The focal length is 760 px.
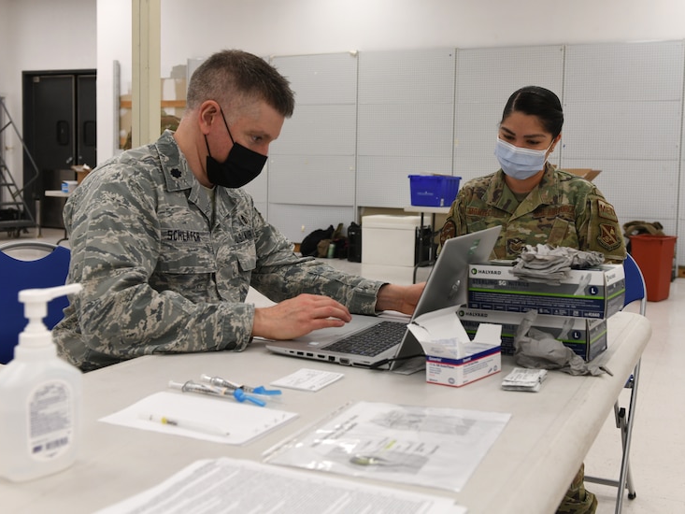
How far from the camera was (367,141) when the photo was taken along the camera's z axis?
8312mm

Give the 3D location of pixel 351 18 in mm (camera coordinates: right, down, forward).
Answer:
(102, -2622, 8309)

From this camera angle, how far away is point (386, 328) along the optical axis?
5.36 ft

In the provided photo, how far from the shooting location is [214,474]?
0.83m

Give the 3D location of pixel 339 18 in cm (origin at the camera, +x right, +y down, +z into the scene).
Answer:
(-3, -264, 835)

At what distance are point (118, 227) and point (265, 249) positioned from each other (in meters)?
0.52

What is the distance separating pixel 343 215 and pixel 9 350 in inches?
273

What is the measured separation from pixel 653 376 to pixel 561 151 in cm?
414

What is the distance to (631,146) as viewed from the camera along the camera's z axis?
7.29 m

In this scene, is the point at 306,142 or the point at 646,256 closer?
the point at 646,256

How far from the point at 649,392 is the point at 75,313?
2.78m

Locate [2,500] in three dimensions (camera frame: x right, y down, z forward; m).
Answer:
(-0.35, 0.25, 0.76)

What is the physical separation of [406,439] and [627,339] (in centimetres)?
85

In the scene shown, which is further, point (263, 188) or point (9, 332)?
point (263, 188)

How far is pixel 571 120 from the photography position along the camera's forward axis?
7459 millimetres

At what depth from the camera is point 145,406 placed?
1.06m

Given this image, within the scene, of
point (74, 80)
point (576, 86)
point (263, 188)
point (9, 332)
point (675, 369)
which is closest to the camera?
point (9, 332)

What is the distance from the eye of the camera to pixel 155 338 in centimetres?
140

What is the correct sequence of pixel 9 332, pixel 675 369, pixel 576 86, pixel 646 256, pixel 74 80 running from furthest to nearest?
pixel 74 80, pixel 576 86, pixel 646 256, pixel 675 369, pixel 9 332

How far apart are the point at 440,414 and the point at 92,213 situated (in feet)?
2.60

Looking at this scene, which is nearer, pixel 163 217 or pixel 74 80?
pixel 163 217

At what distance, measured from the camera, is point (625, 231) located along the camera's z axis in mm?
6939

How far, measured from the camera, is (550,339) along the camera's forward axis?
4.43 ft
